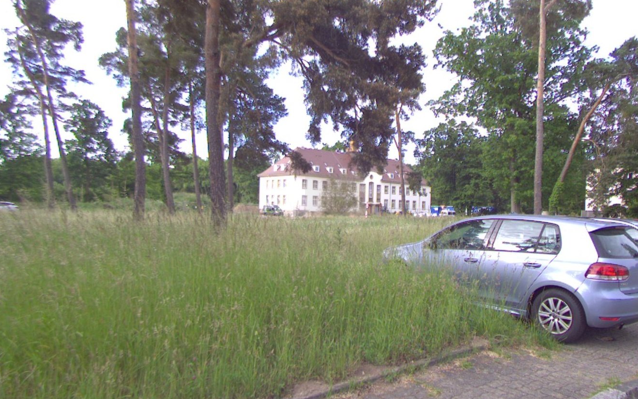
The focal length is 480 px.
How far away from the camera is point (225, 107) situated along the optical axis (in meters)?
8.87

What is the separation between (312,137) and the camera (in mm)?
14386

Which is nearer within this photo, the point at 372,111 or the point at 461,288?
the point at 461,288

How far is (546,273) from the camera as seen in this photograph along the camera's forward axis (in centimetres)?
555

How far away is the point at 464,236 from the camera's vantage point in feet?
18.0

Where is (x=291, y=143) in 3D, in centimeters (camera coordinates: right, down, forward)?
(-70, -142, 1259)

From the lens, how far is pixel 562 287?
5367 millimetres

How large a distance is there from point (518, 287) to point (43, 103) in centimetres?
5234

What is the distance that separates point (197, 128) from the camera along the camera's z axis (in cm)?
5148

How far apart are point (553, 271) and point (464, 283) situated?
106cm

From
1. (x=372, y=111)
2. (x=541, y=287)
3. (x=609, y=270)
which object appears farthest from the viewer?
(x=372, y=111)

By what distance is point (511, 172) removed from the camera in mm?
53537

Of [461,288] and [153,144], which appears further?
[153,144]

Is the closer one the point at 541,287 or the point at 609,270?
the point at 609,270

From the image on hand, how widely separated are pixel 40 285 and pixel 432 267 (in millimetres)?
3672

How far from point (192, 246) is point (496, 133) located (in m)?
53.2

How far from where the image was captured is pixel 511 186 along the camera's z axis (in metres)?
53.7

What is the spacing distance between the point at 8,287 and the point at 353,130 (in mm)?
9420

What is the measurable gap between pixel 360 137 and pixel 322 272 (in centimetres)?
610

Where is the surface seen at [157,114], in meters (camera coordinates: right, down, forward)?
(-15.33, -7.78, 47.44)

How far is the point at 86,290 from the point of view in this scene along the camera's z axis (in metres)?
3.78

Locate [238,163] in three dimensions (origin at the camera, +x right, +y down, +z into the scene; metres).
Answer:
(-8.62, -3.74, 52.70)

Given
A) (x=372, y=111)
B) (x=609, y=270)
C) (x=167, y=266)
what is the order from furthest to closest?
1. (x=372, y=111)
2. (x=609, y=270)
3. (x=167, y=266)
